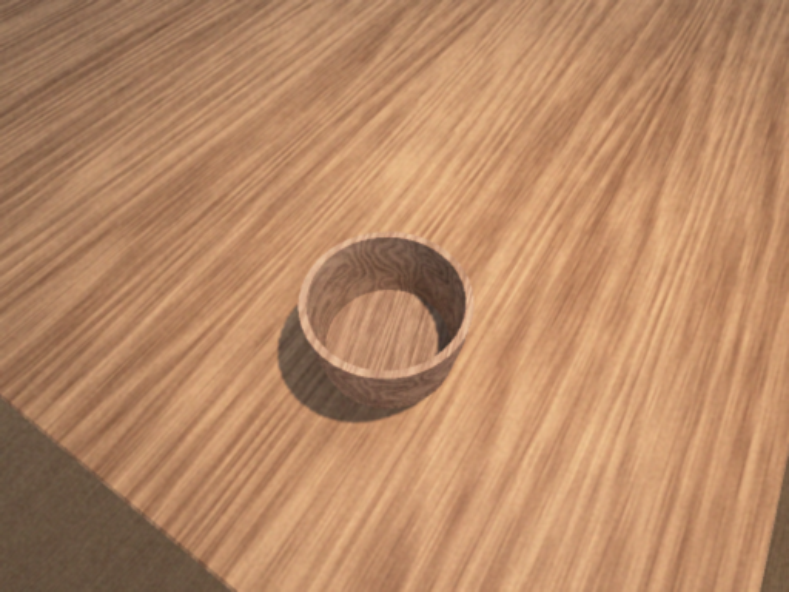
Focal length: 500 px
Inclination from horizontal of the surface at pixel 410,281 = 83°
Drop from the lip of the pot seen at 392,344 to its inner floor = 0.052 metres
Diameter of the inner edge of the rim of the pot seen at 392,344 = 0.094 metres
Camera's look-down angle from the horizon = 56°
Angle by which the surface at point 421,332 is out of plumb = 90°
